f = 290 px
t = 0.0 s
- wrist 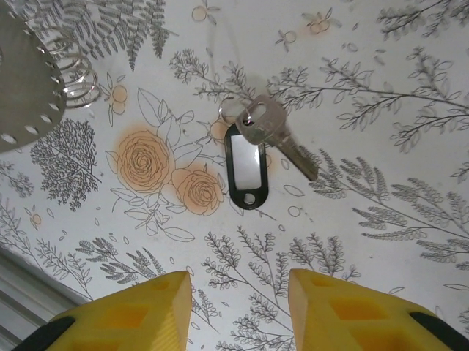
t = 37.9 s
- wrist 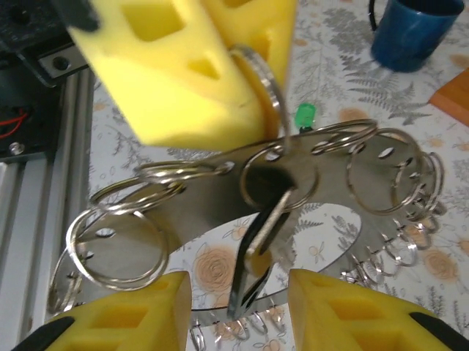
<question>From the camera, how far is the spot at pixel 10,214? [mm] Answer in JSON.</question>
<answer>{"estimate_mm": 277}</answer>
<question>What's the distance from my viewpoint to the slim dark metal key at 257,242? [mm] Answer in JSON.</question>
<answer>{"estimate_mm": 74}</answer>
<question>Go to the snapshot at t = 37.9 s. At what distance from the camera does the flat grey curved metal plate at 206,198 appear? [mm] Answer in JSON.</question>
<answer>{"estimate_mm": 73}</answer>
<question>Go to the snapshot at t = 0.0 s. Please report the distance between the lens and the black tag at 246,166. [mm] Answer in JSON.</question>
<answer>{"estimate_mm": 157}</answer>
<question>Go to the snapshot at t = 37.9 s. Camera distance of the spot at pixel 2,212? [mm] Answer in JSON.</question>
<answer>{"estimate_mm": 277}</answer>
